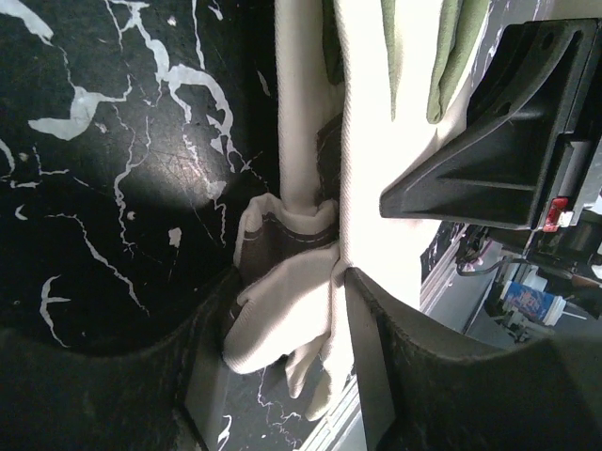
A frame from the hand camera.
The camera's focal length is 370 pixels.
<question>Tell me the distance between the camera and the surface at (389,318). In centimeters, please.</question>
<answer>9.0</answer>
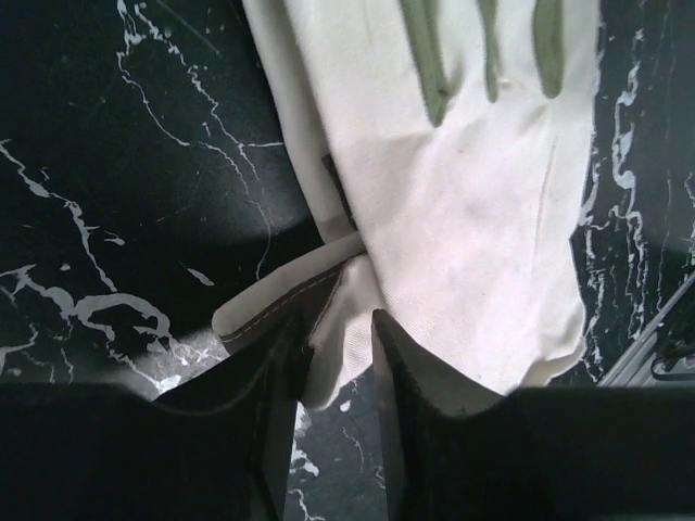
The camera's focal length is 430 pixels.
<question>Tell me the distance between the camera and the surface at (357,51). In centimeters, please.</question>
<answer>11.9</answer>
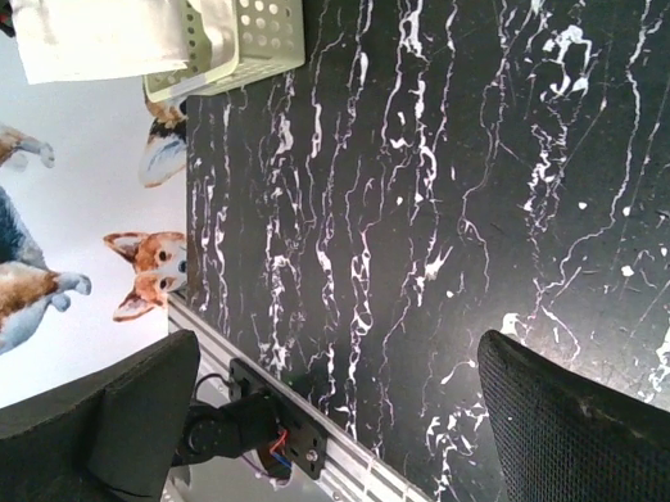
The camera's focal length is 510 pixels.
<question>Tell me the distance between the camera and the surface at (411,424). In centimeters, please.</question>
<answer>45.4</answer>
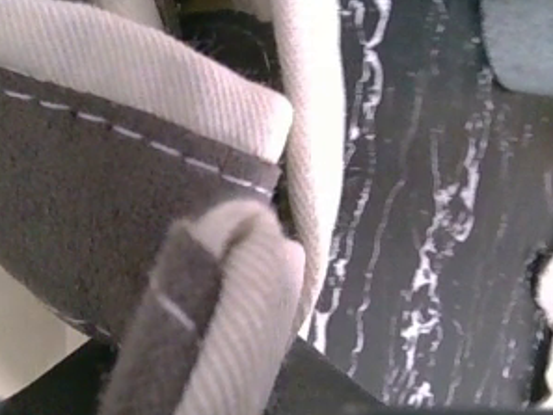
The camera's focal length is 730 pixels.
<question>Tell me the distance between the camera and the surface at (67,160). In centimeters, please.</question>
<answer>9.0</answer>
